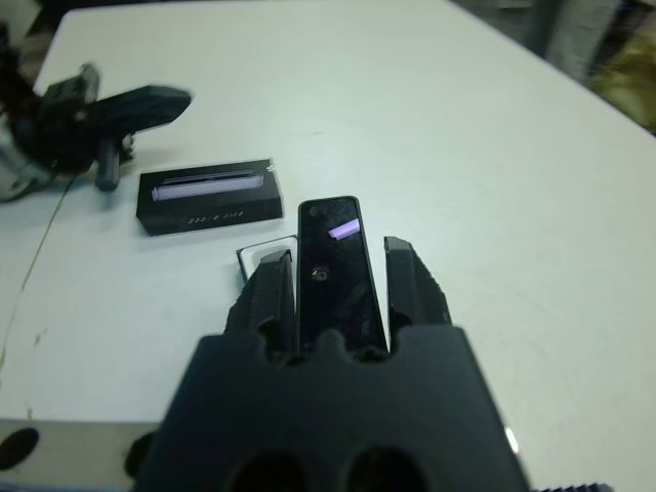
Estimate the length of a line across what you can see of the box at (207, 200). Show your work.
Physical size ~ 4.9 cm
Edge pixels: (204, 167), (211, 227)
Size in the image = sqrt((211 - 204)**2 + (227 - 167)**2) = 60 px
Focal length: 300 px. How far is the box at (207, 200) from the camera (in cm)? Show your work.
Distance = focal length * physical size / size in the image = 300 * 4.9 / 60 = 24.5 cm
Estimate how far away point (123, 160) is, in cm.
25.2
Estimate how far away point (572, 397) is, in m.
0.205
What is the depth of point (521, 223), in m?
0.295
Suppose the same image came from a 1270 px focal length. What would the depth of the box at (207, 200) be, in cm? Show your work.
Distance = focal length * physical size / size in the image = 1270 * 4.9 / 60 = 103.7 cm
